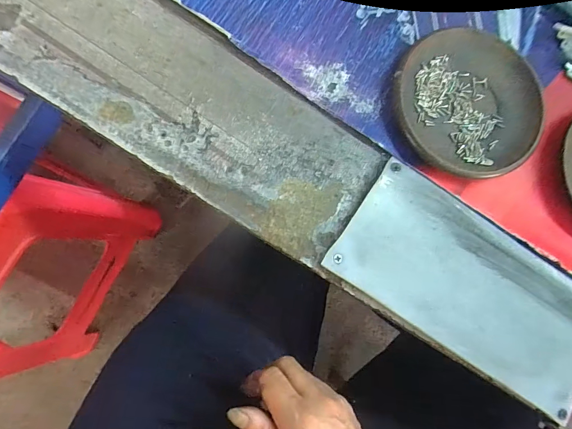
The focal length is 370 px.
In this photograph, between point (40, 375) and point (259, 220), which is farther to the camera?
point (40, 375)

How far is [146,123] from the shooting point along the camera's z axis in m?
0.25

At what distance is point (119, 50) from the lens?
256 mm

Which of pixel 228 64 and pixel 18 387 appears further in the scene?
pixel 18 387

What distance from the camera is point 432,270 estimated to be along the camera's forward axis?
256 mm

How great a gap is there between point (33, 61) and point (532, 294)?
1.266ft

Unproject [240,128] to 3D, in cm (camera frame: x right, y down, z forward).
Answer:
(-3.3, -6.1, 26.0)

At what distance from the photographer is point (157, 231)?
86.4 centimetres

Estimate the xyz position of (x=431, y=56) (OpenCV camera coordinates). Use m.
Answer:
(0.110, -0.119, 0.277)

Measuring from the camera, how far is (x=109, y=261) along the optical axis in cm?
71.7

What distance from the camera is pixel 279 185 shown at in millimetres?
258

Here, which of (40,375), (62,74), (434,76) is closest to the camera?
(62,74)

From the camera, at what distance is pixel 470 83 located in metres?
0.28

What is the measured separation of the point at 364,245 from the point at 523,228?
125mm

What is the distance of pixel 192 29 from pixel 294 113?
0.10m

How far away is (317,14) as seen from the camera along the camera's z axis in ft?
0.92

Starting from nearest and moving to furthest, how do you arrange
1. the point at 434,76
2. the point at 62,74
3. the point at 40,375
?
the point at 62,74
the point at 434,76
the point at 40,375

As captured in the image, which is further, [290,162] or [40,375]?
[40,375]

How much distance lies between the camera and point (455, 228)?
26.2cm

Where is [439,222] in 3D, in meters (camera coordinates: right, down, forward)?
(0.110, 0.006, 0.261)

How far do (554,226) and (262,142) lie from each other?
227 millimetres

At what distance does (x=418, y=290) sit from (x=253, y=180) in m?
0.14

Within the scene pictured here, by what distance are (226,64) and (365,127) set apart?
0.11 m
